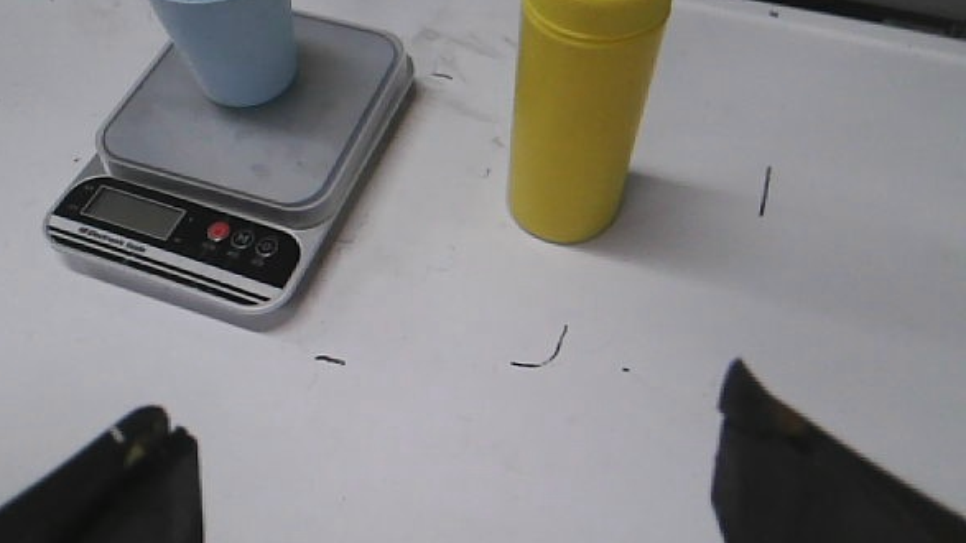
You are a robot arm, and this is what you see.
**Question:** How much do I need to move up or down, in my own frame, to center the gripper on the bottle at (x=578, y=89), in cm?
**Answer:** up 0.7 cm

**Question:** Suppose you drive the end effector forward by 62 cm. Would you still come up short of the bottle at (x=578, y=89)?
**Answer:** no

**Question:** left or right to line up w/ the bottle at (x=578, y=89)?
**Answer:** right

